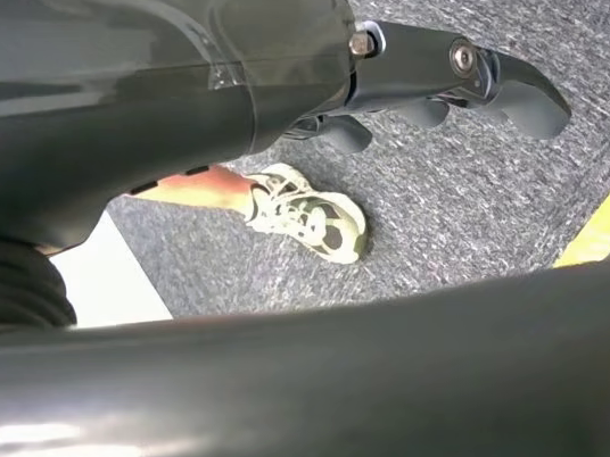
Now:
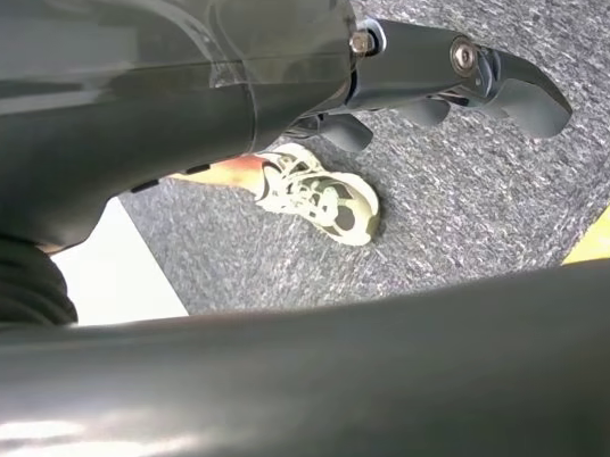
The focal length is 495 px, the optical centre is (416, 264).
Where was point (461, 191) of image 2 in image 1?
[445, 210]
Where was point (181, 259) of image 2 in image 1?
[174, 277]
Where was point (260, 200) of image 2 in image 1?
[249, 221]
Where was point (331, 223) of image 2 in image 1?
[320, 242]
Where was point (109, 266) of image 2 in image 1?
[102, 285]
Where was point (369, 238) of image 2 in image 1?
[357, 256]
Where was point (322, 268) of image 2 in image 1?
[313, 285]
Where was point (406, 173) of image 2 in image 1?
[392, 192]
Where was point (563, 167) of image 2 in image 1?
[542, 187]
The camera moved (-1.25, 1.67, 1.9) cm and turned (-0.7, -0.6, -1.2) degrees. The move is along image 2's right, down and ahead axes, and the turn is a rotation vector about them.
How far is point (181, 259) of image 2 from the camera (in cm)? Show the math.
Same point in image 1: (174, 277)
Lens distortion: small
Without the rotation = (174, 277) rotated by (0.7, 0.6, 1.2) degrees = (180, 266)
Shift in y = 266 − 259 = 7 px, too small to triangulate
Estimated depth ≈ 122.1 cm
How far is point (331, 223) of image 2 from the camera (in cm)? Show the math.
Same point in image 1: (320, 242)
Lens distortion: small
Without the rotation = (320, 242) rotated by (0.7, 0.6, 1.2) degrees = (326, 234)
Shift in y = 234 − 223 = 11 px
Pixels from centre = 234 − 264 = -30 px
Depth = (focal length × move down − pixels from centre × move ahead) ÷ shift = (495 × 1.67 − (-30) × 1.9) ÷ 11 = (826.65 − (-57)) ÷ 11 = 883.65 ÷ 11 = 80.3 cm
